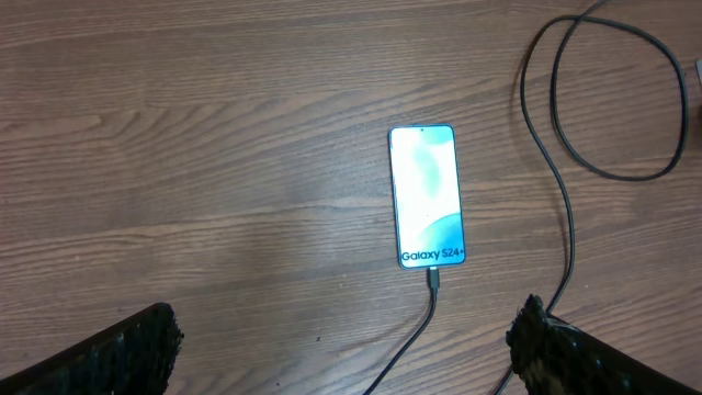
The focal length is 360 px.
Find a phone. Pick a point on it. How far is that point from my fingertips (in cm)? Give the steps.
Where the fingertips would meet: pixel (348, 324), depth ~ 9.5 cm
Phone: pixel (422, 144), depth ~ 40.2 cm
Ahead = object depth - fingertip depth = 40.2 - 9.5 = 30.7 cm
Right of the fingertips ~ 8.1 cm
Down from the fingertips ~ -9.4 cm
Distance = sqrt(ahead**2 + right**2 + down**2) = sqrt(30.7**2 + 8.1**2 + (-9.4)**2) = 33.1 cm
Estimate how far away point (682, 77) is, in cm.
45.5
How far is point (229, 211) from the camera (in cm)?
38.0
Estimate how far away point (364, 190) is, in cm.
39.8
